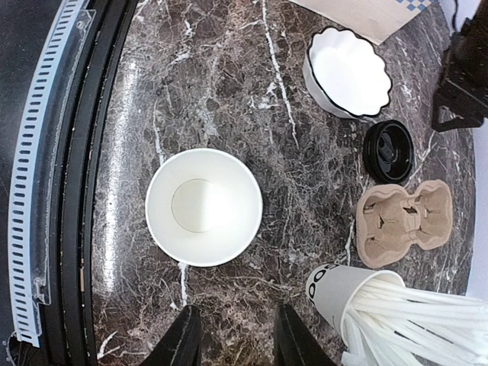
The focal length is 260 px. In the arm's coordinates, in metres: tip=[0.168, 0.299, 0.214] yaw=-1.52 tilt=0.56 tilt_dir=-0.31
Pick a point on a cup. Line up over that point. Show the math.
Cup: at (203, 201)
Where the gripper would land: (210, 262)
Error right in the image ≈ 0.003 m
Error up in the image ≈ 0.048 m
Image right, in the arm's axes = (cos(yaw), sin(yaw)) = (cos(-1.52), sin(-1.52)) = (0.051, -0.999)
Image up, in the arm's axes = (-sin(yaw), cos(yaw)) = (0.999, 0.051)
Move = error right × image right + error up × image up = 0.003 × (0.051, -0.999) + 0.048 × (0.999, 0.051) = (0.048, -0.001) m
Goal = tip + move = (0.168, 0.299) + (0.048, -0.001) = (0.216, 0.298) m
Length of the move = √(0.048² + (-0.001)²) = 0.048 m
Lined up before the move (within 0.02 m)? 0.048 ≥ 0.02, so no
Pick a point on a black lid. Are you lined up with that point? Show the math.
Black lid: at (389, 145)
Where the gripper would land: (210, 262)
Error right in the image ≈ 0.268 m
Error up in the image ≈ 0.126 m
Image right, in the arm's axes = (cos(yaw), sin(yaw)) = (cos(-1.52), sin(-1.52)) = (0.051, -0.999)
Image up, in the arm's axes = (-sin(yaw), cos(yaw)) = (0.999, 0.051)
Move = error right × image right + error up × image up = 0.268 × (0.051, -0.999) + 0.126 × (0.999, 0.051) = (0.140, -0.261) m
Goal = tip + move = (0.168, 0.299) + (0.140, -0.261) = (0.308, 0.038) m
Length of the move = √(0.140² + (-0.261)²) = 0.296 m
Lined up (within 0.02 m)? 0.296 ≥ 0.02, so no
